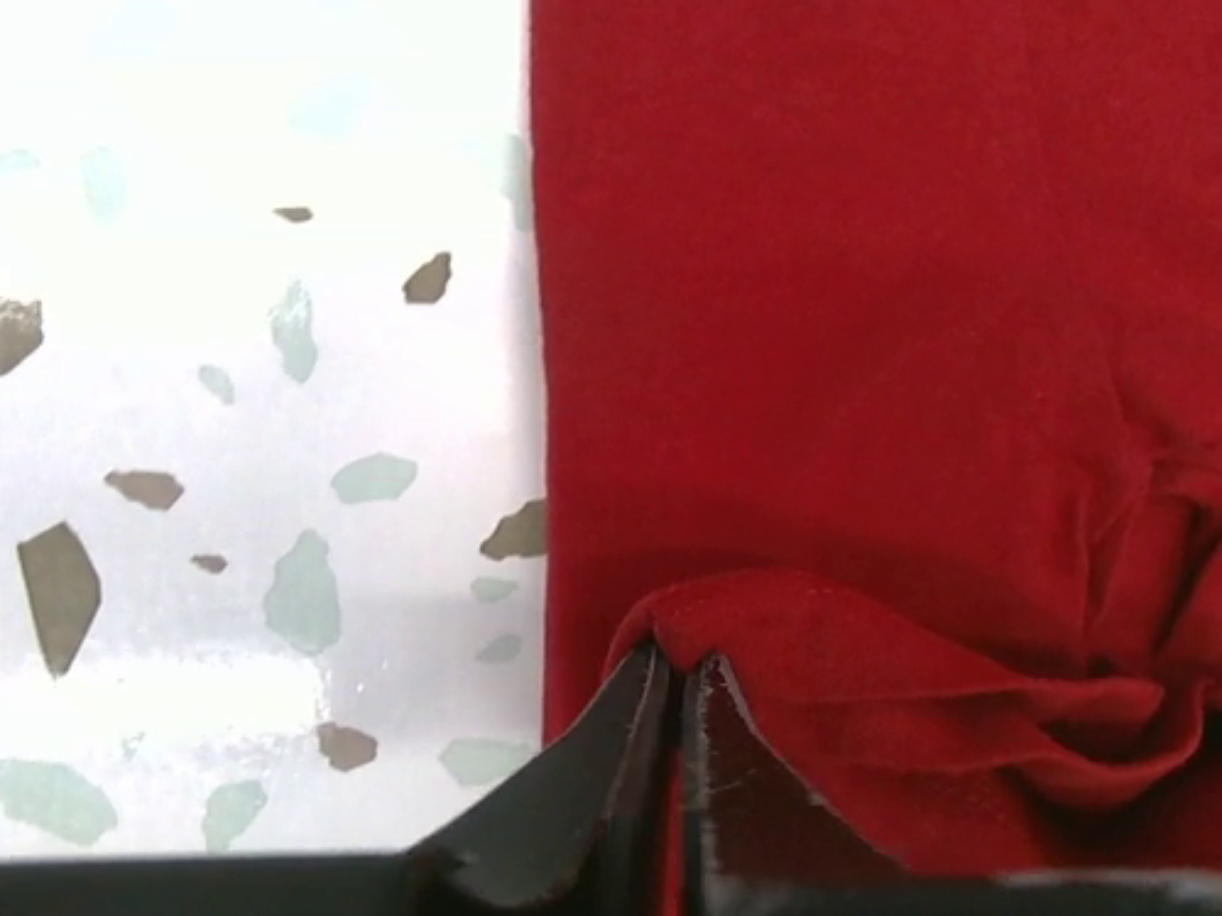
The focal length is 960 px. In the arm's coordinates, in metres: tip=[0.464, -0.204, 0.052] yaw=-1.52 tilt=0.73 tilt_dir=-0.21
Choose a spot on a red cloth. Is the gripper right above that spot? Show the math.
Red cloth: at (1022, 275)
Spot straight below the gripper: (649, 622)
Error right in the image ~ 0.069 m
Error up in the image ~ 0.065 m
Image right, in the arm's axes = (cos(yaw), sin(yaw)) = (cos(-1.52), sin(-1.52)) = (0.051, -0.999)
Image up, in the arm's axes = (-sin(yaw), cos(yaw)) = (0.999, 0.051)
Move = error right * image right + error up * image up = 0.069 * (0.051, -0.999) + 0.065 * (0.999, 0.051) = (0.068, -0.066) m
New position = tip + move = (0.464, -0.204) + (0.068, -0.066) = (0.532, -0.270) m
Length of the move = sqrt(0.068**2 + (-0.066)**2) = 0.095 m
Lined up (within 0.02 m)? 0.095 >= 0.02, so no
